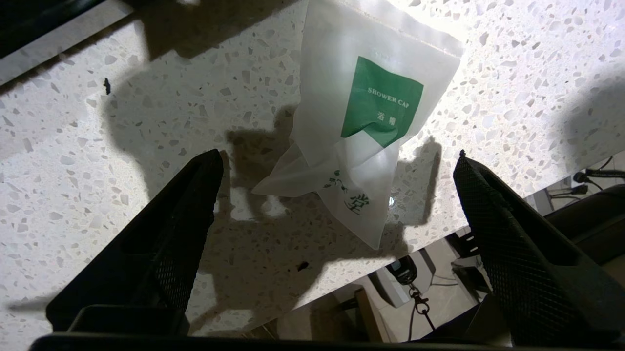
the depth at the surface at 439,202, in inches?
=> 6.2 inches
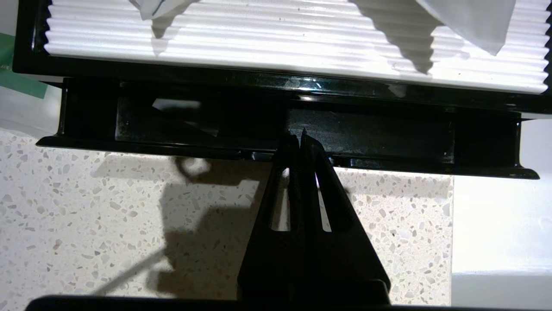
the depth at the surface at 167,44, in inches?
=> 4.2 inches
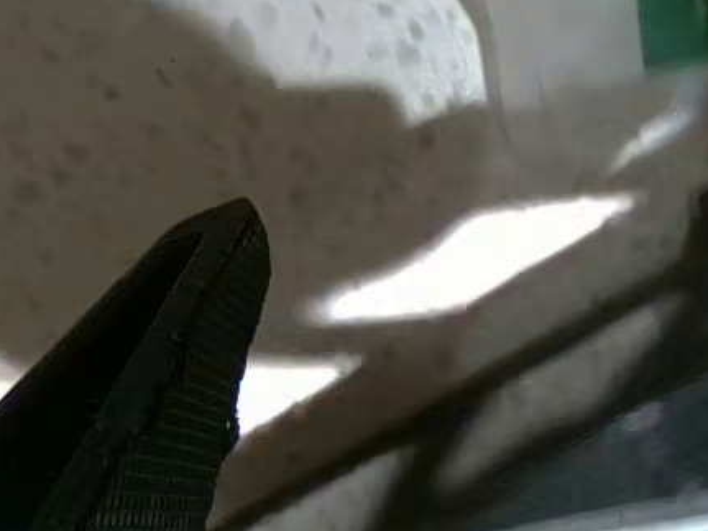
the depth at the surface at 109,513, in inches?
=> 3.6 inches
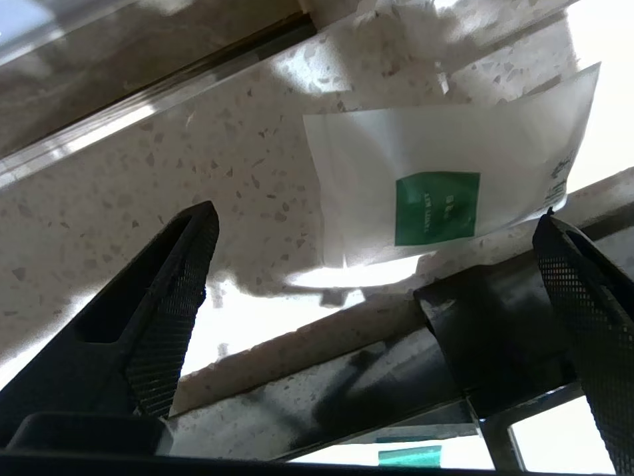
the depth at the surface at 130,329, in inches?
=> 3.4 inches
